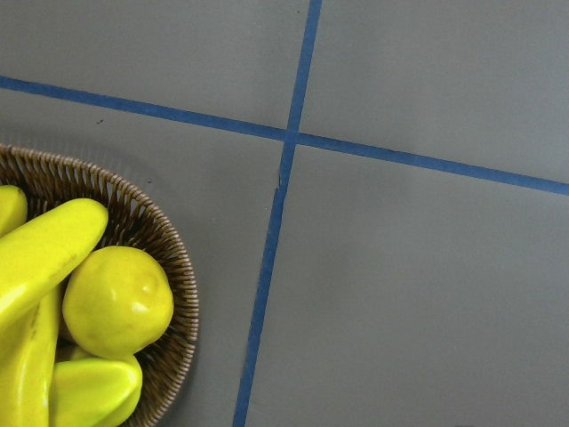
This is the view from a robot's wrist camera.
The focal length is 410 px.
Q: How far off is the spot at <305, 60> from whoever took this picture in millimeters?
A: 352 mm
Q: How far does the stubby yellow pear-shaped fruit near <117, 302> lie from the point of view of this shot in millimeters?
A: 262 mm
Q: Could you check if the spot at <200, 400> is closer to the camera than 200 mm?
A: nope
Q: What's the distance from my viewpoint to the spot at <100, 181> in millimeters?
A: 306 mm
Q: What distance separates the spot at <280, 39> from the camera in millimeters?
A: 352 mm
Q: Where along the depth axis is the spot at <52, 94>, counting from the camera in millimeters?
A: 340 mm
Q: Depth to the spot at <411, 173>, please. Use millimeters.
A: 354 mm
